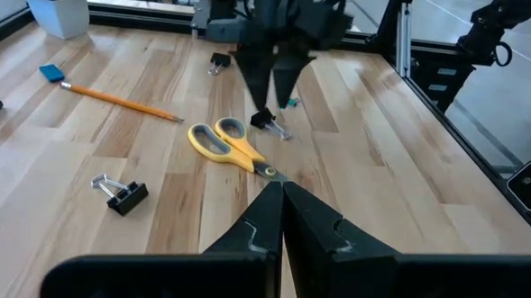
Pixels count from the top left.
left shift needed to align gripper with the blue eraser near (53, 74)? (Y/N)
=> Y
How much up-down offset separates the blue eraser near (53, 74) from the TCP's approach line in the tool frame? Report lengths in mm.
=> Jog 10 millimeters up.
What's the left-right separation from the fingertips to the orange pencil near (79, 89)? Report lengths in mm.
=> That's 259 millimeters to the left.
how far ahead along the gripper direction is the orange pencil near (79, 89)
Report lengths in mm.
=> About 302 millimeters, forward only.
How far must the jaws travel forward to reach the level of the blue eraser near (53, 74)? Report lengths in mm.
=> 326 millimeters along the approach axis.
